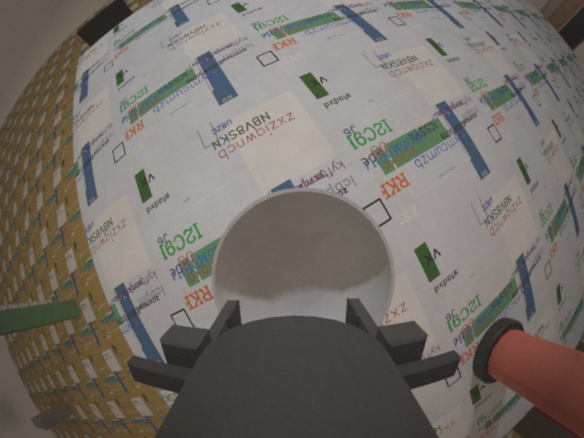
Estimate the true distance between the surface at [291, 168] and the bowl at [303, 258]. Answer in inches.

3.4

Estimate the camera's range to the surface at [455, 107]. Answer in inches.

8.7

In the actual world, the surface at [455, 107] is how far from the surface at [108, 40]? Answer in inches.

26.3

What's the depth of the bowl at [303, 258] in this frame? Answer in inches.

8.1

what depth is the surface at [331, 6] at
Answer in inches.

9.9

